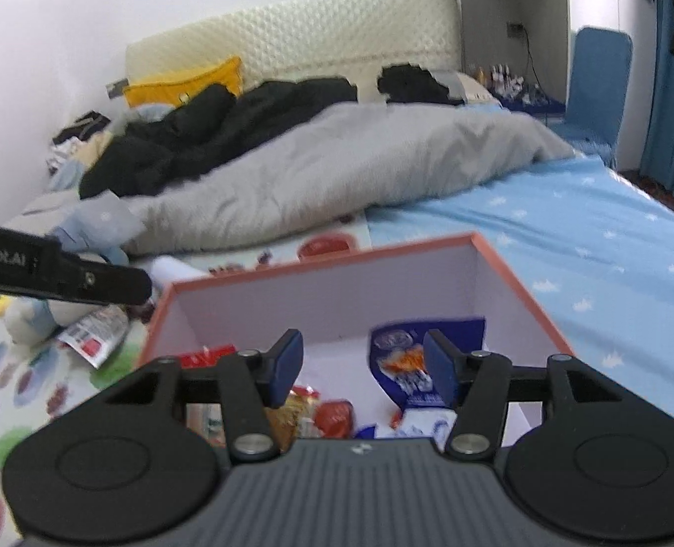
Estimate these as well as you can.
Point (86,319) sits 18.4 inches from the camera.
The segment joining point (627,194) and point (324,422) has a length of 29.2 inches.
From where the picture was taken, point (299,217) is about 23.6 inches away.
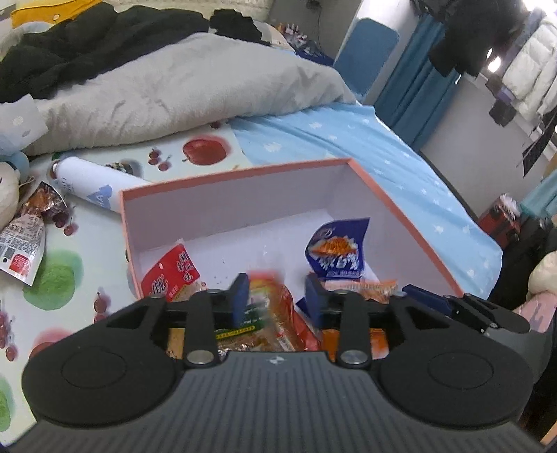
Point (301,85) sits 25.1 inches from the camera.
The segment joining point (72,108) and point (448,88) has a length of 90.7 inches.
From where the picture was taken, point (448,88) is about 62.0 inches away.
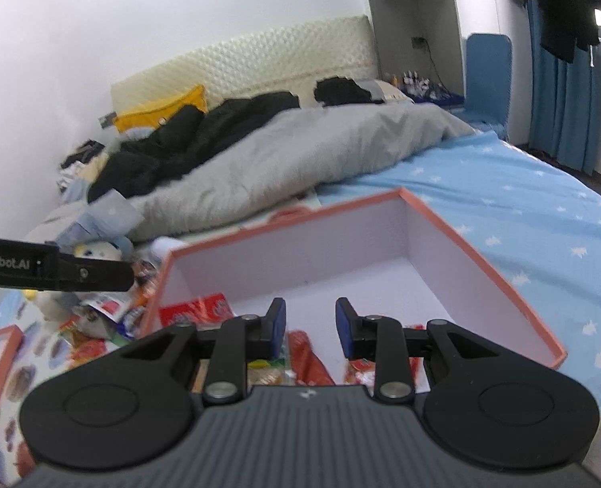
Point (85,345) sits 16.1 inches from the camera.
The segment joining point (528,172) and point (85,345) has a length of 40.1 inches.
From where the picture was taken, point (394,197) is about 15.1 inches away.
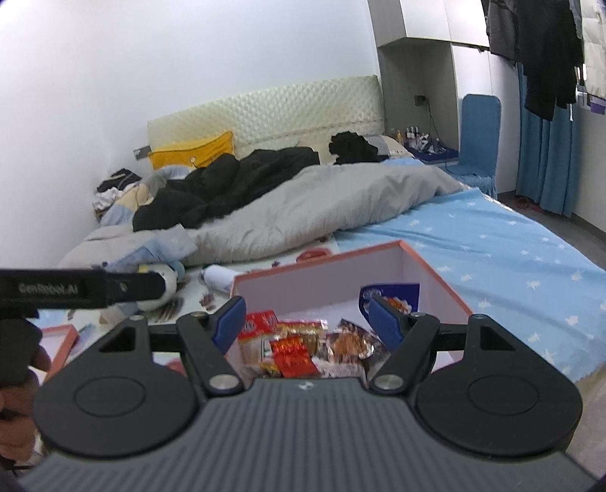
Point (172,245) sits 25.4 inches from the camera.
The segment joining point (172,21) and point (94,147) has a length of 45.8 inches.
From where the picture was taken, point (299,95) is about 73.1 inches away.
